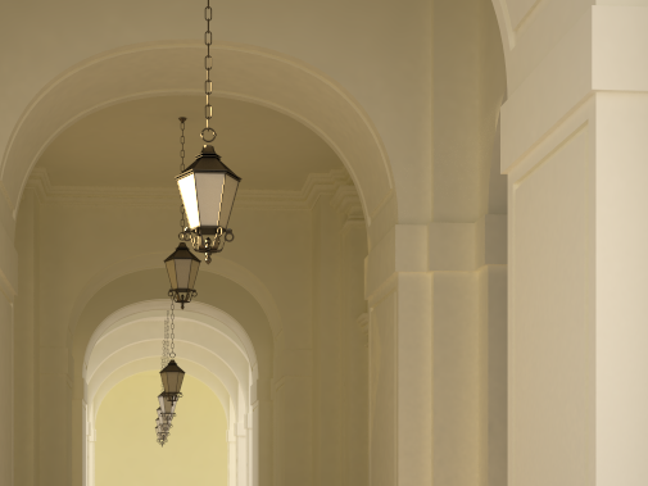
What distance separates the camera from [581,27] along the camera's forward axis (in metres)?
6.28

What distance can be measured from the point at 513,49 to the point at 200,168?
2.42 meters

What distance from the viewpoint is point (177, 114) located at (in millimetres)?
15471

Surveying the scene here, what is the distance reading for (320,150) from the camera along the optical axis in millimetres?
17107

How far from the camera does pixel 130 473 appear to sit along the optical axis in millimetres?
43649

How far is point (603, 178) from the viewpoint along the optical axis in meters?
6.02

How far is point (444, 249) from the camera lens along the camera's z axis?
10414 millimetres

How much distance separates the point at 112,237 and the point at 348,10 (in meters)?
8.82

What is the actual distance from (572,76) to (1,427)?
241 inches

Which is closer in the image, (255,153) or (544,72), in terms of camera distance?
(544,72)

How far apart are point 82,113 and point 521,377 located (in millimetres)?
6316

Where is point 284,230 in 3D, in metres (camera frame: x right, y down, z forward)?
(-0.66, -0.20, 19.18)

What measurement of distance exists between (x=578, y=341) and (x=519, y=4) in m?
2.27

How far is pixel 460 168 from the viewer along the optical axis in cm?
1064

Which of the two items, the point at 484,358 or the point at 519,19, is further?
the point at 484,358

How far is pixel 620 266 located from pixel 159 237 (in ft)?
44.5

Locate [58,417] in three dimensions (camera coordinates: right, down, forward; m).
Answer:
(-4.30, 2.75, 17.91)

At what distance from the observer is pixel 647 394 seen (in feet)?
19.1

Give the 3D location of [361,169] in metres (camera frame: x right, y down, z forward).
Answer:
(0.36, -0.69, 11.63)

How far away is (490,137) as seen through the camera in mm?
10335

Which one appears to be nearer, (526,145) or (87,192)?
(526,145)

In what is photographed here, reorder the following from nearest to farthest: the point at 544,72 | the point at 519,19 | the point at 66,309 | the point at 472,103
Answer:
the point at 544,72 → the point at 519,19 → the point at 472,103 → the point at 66,309

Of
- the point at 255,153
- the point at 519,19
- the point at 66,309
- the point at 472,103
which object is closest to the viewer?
the point at 519,19
